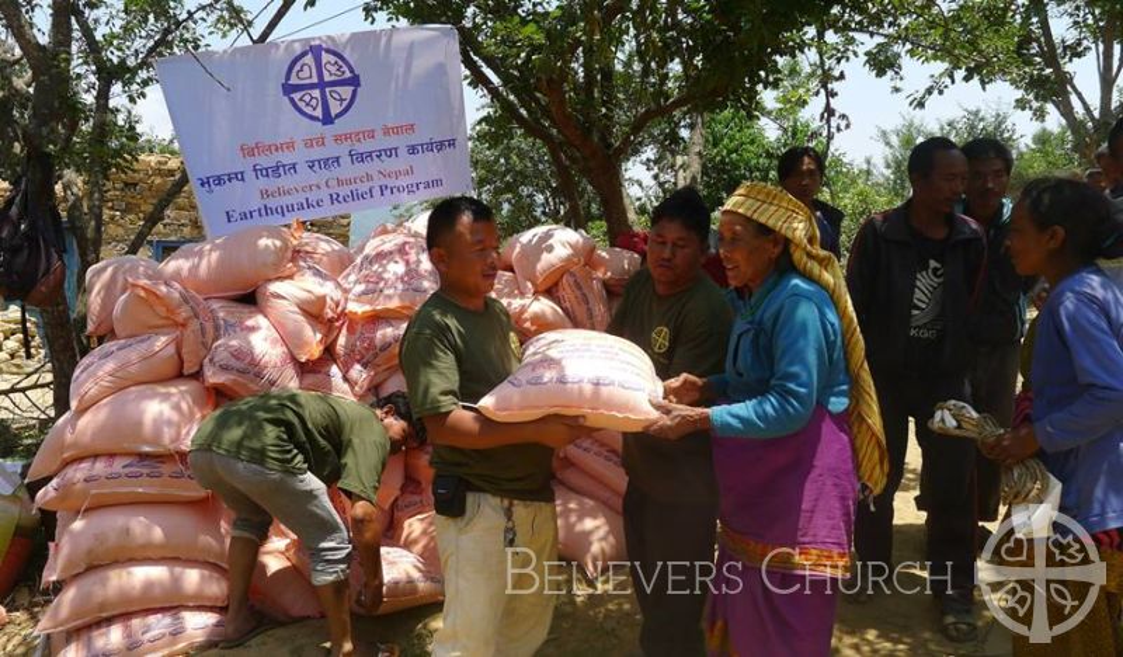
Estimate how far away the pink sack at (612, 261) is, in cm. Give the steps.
Edges: (589, 262), (641, 264)
True span ≈ 24.5 cm
Span in the image = sqrt((641 - 589)^2 + (264 - 262)^2) = 52 px
Focal length ≈ 850 px
Depth = focal length * true span / span in the image = 850 * 24.5 / 52 = 400.5 cm
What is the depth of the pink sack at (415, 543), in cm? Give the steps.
Edges: (431, 511), (431, 574)
True span ≈ 26.0 cm
Span in the image = 574 - 511 = 63 px
Depth = focal length * true span / span in the image = 850 * 26.0 / 63 = 350.8 cm
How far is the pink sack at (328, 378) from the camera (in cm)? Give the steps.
Edges: (299, 385), (357, 396)
True span ≈ 25.4 cm
Span in the image = sqrt((357 - 299)^2 + (396 - 385)^2) = 59 px
Depth = focal length * true span / span in the image = 850 * 25.4 / 59 = 365.9 cm
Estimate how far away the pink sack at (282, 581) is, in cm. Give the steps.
Edges: (250, 594), (316, 594)
True span ≈ 25.9 cm
Span in the image = 316 - 250 = 66 px
Depth = focal length * true span / span in the image = 850 * 25.9 / 66 = 333.6 cm
